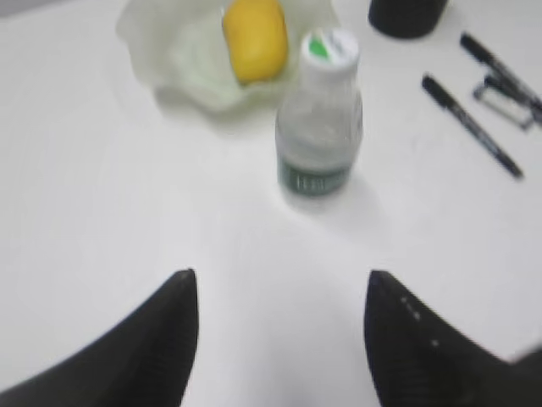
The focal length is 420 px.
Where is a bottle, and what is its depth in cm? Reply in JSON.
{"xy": [321, 127], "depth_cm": 24.8}
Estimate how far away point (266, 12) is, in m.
0.394
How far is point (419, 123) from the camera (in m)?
0.392
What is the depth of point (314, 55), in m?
0.208
